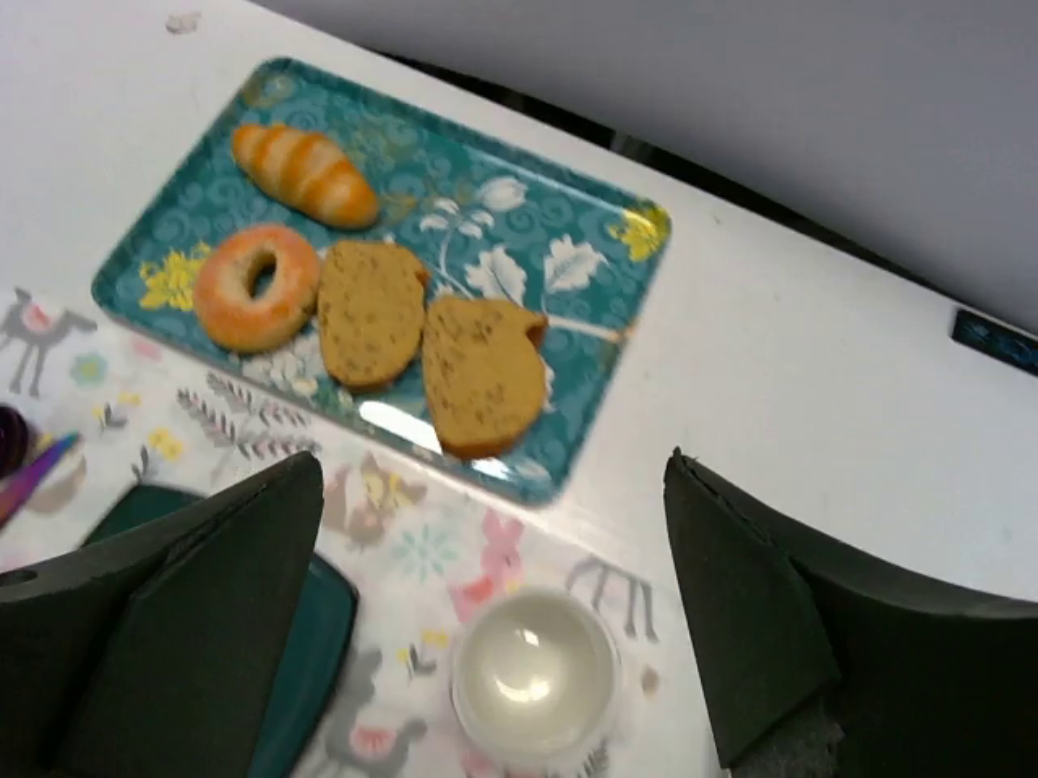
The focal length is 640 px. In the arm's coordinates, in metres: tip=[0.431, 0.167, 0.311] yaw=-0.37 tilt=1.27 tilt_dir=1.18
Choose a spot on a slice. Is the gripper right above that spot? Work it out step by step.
Slice: pixel (480, 360)
Going straight down, the gripper lands at: (481, 588)
Gap right in the image: about -0.007 m
Gap up in the image: about 0.150 m
Image right, in the arm's axes = (cos(yaw), sin(yaw)) = (cos(-0.37), sin(-0.37)) = (0.932, -0.362)
Image up, in the arm's axes = (-sin(yaw), cos(yaw)) = (0.362, 0.932)
Move = gap right * image right + gap up * image up = -0.007 * (0.932, -0.362) + 0.150 * (0.362, 0.932) = (0.048, 0.142) m
Goal = tip + move = (0.431, 0.167) + (0.048, 0.142) = (0.479, 0.309) m
Length of the move = sqrt(0.048^2 + 0.142^2) = 0.150 m
Lined up (within 0.02 m)? 0.150 >= 0.02, so no
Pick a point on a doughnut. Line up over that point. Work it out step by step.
Doughnut: pixel (244, 323)
Going straight down, the gripper lands at: (481, 588)
Gap right in the image: about -0.169 m
Gap up in the image: about 0.168 m
Image right, in the arm's axes = (cos(yaw), sin(yaw)) = (cos(-0.37), sin(-0.37)) = (0.932, -0.362)
Image up, in the arm's axes = (-sin(yaw), cos(yaw)) = (0.362, 0.932)
Move = gap right * image right + gap up * image up = -0.169 * (0.932, -0.362) + 0.168 * (0.362, 0.932) = (-0.097, 0.218) m
Goal = tip + move = (0.431, 0.167) + (-0.097, 0.218) = (0.334, 0.385) m
Length of the move = sqrt((-0.097)^2 + 0.218^2) = 0.239 m
Lined up before moving (within 0.02 m)? 0.239 >= 0.02, so no
